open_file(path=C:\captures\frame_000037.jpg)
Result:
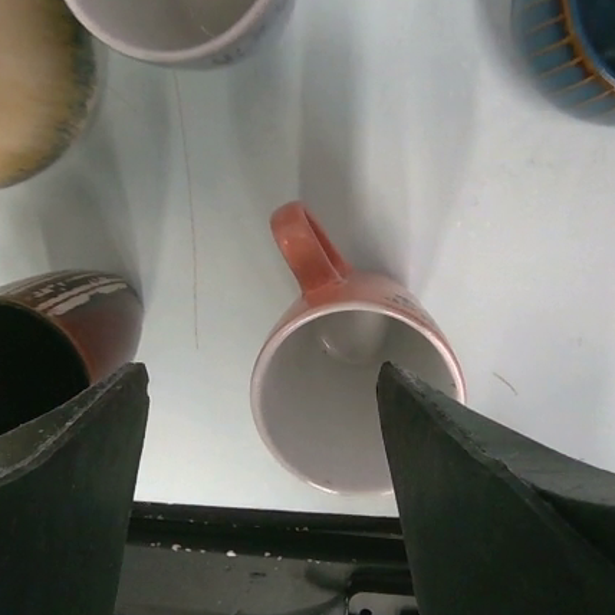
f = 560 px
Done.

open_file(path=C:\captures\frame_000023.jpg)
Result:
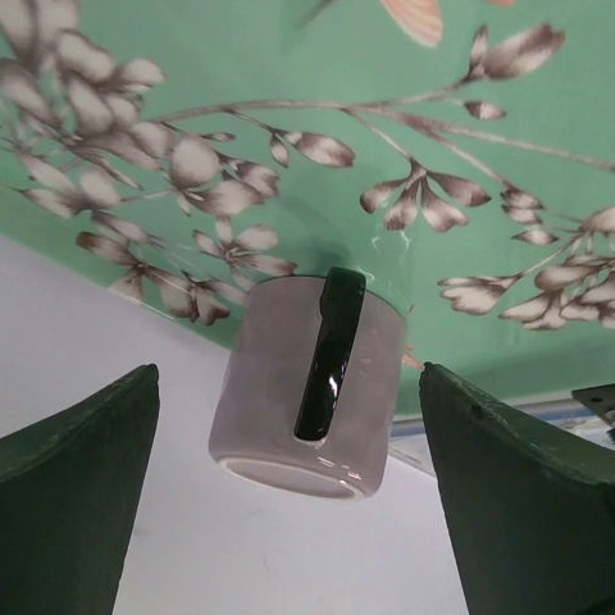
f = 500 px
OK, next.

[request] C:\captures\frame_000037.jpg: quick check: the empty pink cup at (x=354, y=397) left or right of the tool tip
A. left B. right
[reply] B
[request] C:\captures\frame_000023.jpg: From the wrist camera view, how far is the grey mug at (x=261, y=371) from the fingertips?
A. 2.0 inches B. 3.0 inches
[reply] B
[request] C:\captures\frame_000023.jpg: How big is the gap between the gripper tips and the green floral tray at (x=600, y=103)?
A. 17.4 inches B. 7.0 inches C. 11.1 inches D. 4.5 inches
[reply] D
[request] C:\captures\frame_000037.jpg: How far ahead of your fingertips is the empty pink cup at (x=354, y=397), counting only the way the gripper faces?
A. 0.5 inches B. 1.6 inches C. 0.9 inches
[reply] B
